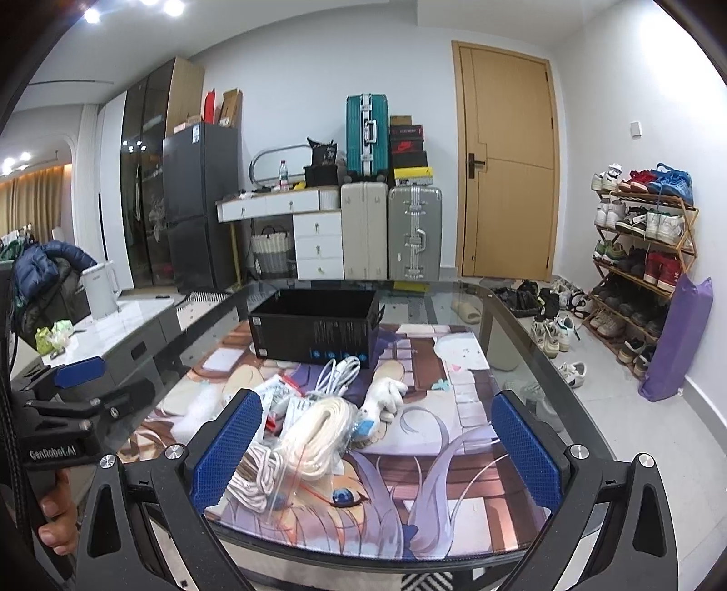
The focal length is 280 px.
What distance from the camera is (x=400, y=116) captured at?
64.50 inches

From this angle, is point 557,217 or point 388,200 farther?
point 557,217

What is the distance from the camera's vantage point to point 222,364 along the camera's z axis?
1.233 ft

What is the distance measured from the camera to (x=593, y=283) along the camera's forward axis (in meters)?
1.610

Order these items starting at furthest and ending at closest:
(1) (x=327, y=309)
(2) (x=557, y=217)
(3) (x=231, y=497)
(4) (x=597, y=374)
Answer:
1. (2) (x=557, y=217)
2. (4) (x=597, y=374)
3. (1) (x=327, y=309)
4. (3) (x=231, y=497)

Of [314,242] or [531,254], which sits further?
[531,254]

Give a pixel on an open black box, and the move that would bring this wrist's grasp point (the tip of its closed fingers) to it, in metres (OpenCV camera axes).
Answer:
(315, 325), offset (-0.081, -0.022, 0.229)

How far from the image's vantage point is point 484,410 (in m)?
0.293

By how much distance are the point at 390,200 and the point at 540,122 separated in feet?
5.278

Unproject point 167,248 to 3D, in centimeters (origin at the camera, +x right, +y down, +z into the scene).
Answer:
(-190.1, -59.6, 195.7)

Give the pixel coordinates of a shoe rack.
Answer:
(644, 259)

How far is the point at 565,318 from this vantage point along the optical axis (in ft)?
3.877

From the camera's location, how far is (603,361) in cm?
106.0

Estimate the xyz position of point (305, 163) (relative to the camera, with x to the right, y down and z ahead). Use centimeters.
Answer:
(-57.0, -120.5, 195.2)

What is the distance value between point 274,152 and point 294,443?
237.9 centimetres

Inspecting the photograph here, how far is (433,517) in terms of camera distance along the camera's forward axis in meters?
0.176

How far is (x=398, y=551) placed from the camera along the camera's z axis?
0.149m

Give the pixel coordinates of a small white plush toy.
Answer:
(386, 390)

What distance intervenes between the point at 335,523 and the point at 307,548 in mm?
32

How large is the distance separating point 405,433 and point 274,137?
250.9cm
